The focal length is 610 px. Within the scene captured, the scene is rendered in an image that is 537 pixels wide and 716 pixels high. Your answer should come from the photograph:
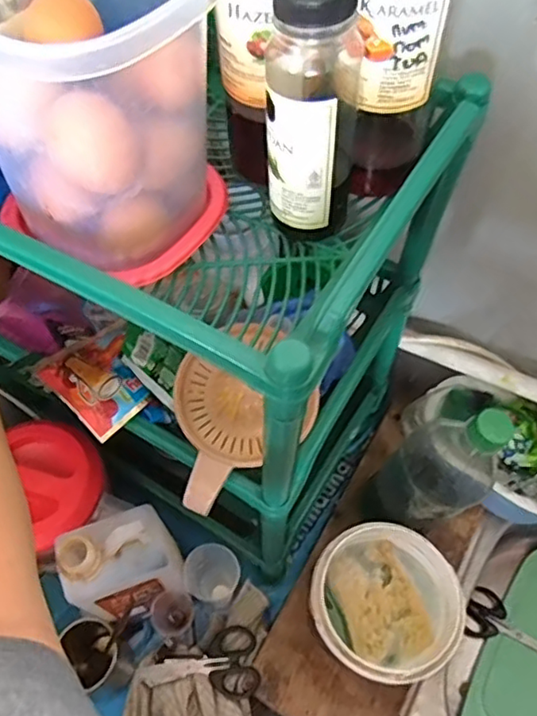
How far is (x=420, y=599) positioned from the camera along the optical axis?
0.59 m

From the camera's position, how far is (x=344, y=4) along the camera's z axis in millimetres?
296

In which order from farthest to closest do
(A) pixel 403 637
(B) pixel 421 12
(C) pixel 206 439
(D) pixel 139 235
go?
(A) pixel 403 637 > (C) pixel 206 439 > (D) pixel 139 235 > (B) pixel 421 12

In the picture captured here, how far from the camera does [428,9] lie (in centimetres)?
32.1

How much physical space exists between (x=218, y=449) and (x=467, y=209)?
309mm

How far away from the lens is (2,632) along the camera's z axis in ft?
0.87

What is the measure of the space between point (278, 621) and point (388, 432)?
0.857ft

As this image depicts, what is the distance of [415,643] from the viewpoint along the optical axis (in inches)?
22.31

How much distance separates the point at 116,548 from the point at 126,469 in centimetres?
15.9

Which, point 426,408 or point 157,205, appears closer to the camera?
point 157,205

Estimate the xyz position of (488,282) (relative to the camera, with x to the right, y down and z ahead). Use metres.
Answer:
(0.215, -0.073, 0.617)

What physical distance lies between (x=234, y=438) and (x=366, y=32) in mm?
288

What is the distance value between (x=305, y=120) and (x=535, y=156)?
25.2cm

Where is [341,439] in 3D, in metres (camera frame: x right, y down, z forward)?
(0.081, 0.092, 0.684)

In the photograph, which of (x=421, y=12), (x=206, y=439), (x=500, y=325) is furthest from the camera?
(x=500, y=325)

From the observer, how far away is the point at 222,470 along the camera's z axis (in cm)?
45.9

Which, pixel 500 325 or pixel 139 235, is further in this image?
pixel 500 325

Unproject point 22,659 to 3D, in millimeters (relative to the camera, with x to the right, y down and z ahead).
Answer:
(-101, 125, 241)

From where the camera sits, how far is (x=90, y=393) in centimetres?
47.8

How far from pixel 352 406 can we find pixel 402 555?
0.17 metres

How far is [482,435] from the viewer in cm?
47.0

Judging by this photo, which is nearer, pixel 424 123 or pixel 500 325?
pixel 424 123

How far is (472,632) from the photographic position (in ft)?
2.65
